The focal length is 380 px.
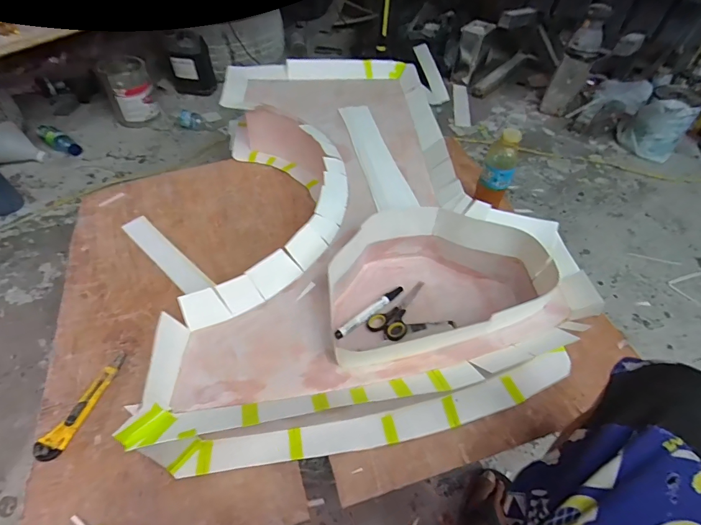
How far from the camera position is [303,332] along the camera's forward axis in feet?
1.682

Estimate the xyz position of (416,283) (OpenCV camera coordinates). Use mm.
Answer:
(117, 37, 667)

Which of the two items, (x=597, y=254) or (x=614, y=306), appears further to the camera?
(x=597, y=254)

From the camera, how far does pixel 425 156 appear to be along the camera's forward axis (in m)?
0.776

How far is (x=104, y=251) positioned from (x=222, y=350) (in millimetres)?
450

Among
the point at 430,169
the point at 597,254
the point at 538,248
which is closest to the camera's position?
the point at 538,248

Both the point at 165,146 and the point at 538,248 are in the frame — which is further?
the point at 165,146

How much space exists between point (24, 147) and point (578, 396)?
69.80 inches

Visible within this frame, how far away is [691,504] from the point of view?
1.072 feet

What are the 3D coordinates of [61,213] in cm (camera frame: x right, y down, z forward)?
(-91.0, -15.6, 118.6)

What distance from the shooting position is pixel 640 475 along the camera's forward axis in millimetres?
342

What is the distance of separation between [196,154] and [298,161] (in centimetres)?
67.3

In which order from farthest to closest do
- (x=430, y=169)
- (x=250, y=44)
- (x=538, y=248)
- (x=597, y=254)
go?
1. (x=250, y=44)
2. (x=597, y=254)
3. (x=430, y=169)
4. (x=538, y=248)

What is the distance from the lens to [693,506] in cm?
32.6

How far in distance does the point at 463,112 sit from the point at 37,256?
1.647 m

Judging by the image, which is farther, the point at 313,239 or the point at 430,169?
the point at 430,169

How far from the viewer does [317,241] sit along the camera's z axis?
0.605 m

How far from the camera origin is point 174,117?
1.489 m

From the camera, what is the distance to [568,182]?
1.370m

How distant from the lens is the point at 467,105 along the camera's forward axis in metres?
1.680

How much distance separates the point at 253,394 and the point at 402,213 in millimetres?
345

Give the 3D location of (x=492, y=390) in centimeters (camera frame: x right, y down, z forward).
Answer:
(22.8, 20.5, 60.4)

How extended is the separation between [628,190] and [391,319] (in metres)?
1.216
